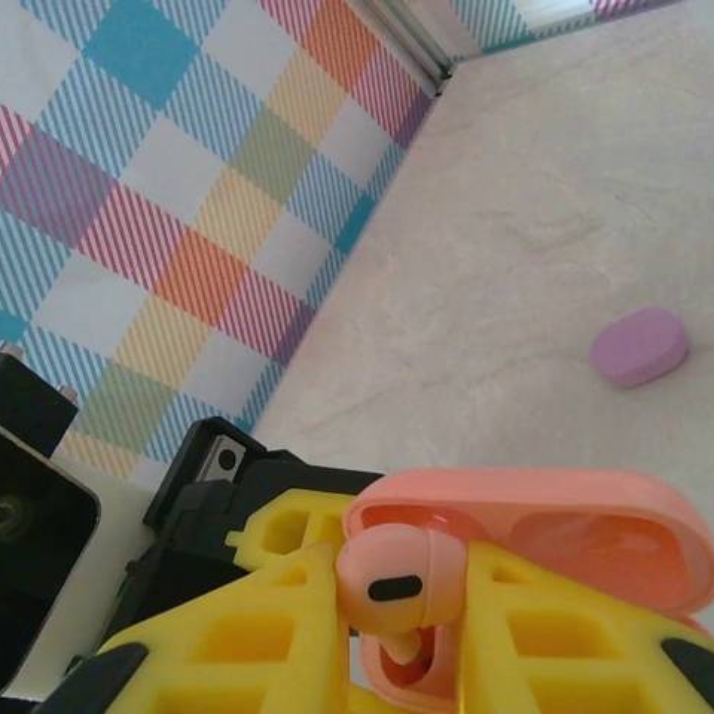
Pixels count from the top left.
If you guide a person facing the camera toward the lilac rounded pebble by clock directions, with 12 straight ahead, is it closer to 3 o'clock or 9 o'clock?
9 o'clock
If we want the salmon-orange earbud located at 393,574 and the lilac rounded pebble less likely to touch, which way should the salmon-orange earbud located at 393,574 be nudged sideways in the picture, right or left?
Left
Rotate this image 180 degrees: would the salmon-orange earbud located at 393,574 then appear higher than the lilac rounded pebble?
Yes
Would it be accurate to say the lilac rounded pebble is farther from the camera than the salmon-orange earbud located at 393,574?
Yes
